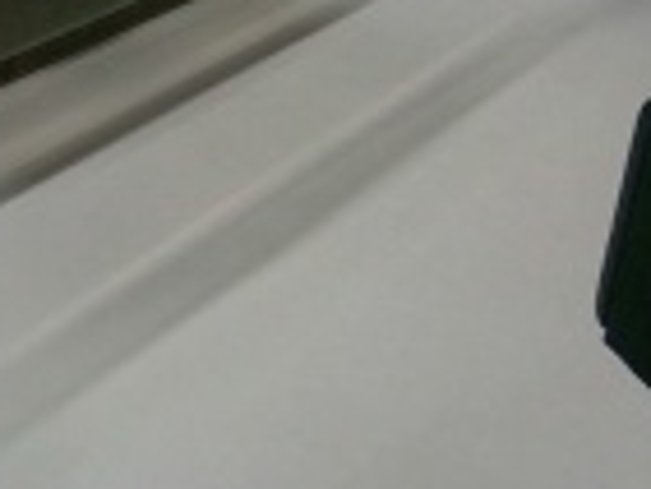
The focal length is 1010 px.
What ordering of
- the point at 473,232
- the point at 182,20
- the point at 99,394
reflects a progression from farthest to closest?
the point at 182,20
the point at 473,232
the point at 99,394

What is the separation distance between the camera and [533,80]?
0.389 m

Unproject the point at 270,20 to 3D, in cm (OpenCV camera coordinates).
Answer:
(-2.3, -9.0, 40.4)

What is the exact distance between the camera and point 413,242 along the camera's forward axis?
0.307 metres

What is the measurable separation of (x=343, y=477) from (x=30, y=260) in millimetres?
106

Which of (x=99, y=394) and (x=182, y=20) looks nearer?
(x=99, y=394)

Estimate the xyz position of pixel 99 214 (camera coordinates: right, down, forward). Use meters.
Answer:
(-0.068, -0.009, 0.297)

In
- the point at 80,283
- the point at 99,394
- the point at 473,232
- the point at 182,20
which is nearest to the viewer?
the point at 99,394

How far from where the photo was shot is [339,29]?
15.88 inches

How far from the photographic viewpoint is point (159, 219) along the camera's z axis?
29.8 centimetres

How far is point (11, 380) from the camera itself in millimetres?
241

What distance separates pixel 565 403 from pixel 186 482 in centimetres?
9.7

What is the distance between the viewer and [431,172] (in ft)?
1.097

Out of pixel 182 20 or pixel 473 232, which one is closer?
pixel 473 232

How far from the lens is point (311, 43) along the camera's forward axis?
39.2cm

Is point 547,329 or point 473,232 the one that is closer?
point 547,329

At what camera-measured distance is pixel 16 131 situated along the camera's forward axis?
0.323 metres

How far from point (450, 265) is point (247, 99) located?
101 mm

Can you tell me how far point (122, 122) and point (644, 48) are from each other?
0.681ft

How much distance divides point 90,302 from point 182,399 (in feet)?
0.137

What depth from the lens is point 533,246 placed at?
31.2 cm

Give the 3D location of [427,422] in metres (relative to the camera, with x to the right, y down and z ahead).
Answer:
(0.022, 0.042, 0.253)

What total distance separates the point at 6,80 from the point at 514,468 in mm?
212
